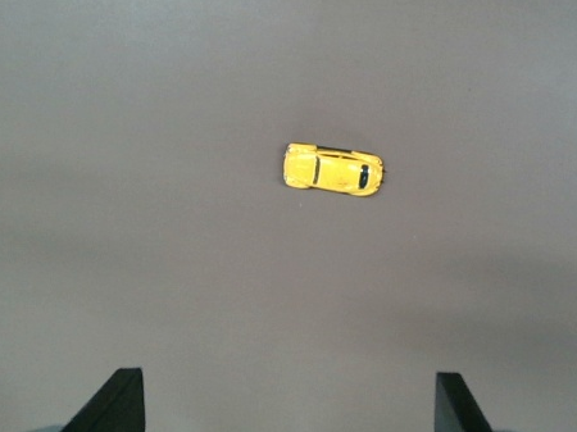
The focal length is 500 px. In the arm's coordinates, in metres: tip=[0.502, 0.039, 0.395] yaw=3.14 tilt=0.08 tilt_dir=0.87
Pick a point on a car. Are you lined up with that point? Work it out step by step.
Car: pixel (334, 168)
Spot straight below the gripper: (331, 192)
Error right in the picture ≈ 0.003 m
Error up in the picture ≈ 0.029 m
Picture right, in the arm's axes = (cos(yaw), sin(yaw)) = (cos(3.14), sin(3.14)) = (-1.000, 0.002)
Picture up, in the arm's axes = (-sin(yaw), cos(yaw)) = (-0.002, -1.000)
Move = error right · picture right + error up · picture up = 0.003 · (-1.000, 0.002) + 0.029 · (-0.002, -1.000) = (-0.003, -0.029) m
Target = tip + move = (0.502, 0.039) + (-0.003, -0.029) = (0.499, 0.010) m
Distance to move = √((-0.003)² + (-0.029)²) = 0.029 m
Lined up (within 0.02 m)? 0.029 ≥ 0.02, so no
